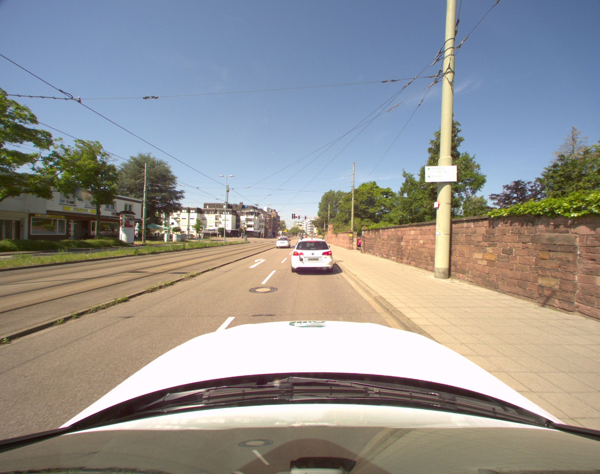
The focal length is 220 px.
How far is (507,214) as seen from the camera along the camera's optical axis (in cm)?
532

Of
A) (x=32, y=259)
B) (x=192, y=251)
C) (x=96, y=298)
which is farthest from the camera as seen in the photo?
(x=192, y=251)

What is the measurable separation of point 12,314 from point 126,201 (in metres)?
39.3

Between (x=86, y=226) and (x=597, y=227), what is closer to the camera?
(x=597, y=227)

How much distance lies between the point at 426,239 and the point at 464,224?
1316 mm

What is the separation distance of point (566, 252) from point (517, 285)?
3.87 ft

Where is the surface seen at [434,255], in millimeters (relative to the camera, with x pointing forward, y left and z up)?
(7928, -4610, -679)

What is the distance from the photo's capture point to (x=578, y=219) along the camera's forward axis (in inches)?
159

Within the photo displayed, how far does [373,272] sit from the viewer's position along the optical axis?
8.44m

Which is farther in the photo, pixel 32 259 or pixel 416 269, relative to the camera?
pixel 32 259

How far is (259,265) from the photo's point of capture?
11.8 meters

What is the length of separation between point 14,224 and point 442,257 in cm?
3899

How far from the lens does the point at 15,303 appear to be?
16.3 feet

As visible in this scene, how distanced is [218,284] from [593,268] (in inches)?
336

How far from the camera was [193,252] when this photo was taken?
1934cm

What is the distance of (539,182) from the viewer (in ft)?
65.4

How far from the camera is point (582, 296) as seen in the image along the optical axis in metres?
3.95

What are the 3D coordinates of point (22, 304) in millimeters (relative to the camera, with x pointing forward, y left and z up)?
(4946, 6217, -1486)

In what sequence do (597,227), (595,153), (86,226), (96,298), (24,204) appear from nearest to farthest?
(597,227) → (96,298) → (595,153) → (24,204) → (86,226)

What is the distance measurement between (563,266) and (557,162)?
23092mm

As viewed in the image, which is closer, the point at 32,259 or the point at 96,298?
the point at 96,298

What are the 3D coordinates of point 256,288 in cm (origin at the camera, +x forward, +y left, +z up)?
(680, 144, -159)

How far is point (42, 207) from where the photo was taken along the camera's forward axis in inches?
954
